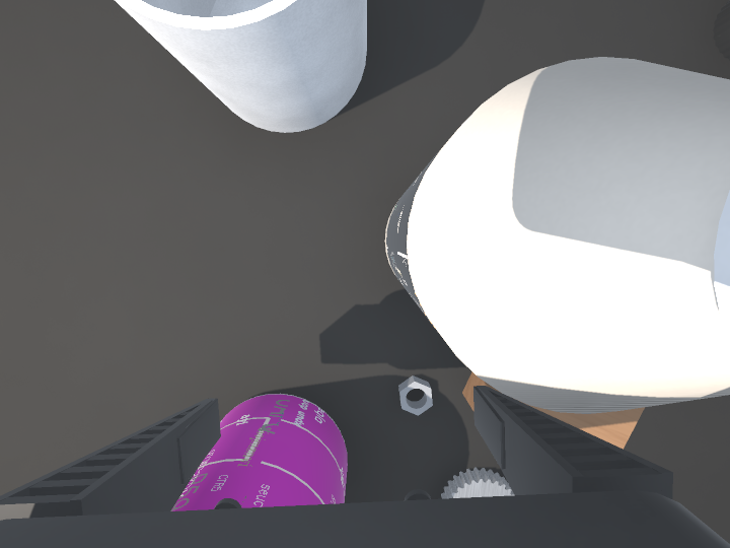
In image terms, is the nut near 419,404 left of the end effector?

no

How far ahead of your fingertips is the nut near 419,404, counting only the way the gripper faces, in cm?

roughly 6 centimeters

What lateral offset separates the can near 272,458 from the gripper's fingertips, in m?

left by 0.03 meters

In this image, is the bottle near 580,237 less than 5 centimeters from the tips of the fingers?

no

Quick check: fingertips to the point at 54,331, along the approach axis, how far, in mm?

roughly 64 millimeters

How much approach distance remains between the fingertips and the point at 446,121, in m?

roughly 0.06 meters

